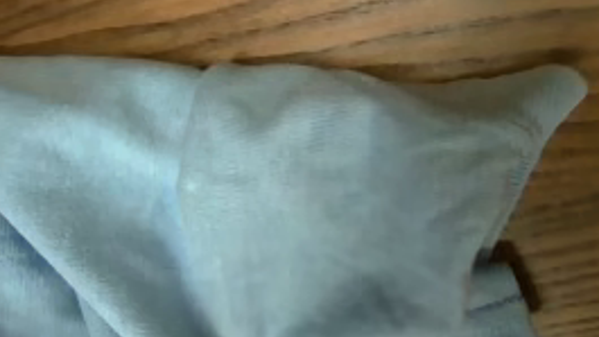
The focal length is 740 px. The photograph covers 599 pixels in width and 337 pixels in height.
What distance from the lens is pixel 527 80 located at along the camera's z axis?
0.566ft

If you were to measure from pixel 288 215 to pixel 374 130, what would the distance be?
32 mm

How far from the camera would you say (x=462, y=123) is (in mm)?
153

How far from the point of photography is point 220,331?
199 millimetres

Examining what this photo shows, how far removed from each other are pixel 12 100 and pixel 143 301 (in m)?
0.060

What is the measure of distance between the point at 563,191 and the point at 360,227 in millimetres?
56

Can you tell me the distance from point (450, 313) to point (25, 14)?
0.474 feet

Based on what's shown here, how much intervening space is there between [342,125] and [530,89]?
46mm

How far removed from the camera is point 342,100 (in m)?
0.165

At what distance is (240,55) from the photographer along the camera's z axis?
20.1 centimetres

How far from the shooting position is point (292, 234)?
0.181 meters

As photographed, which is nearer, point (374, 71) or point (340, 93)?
point (340, 93)

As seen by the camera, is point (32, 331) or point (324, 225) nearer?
point (324, 225)

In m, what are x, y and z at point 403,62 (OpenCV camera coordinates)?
(0.027, -0.027, 0.190)

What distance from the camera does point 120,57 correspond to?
21.1 centimetres

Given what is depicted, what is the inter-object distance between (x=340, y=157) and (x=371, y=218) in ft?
0.054

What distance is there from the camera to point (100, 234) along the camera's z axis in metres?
0.191

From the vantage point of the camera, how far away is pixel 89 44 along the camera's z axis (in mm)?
213

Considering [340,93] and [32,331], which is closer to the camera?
[340,93]

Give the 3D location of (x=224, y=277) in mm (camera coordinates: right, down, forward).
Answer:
(-19, 28, 192)

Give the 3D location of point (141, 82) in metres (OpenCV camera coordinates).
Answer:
(-0.039, -0.021, 0.188)
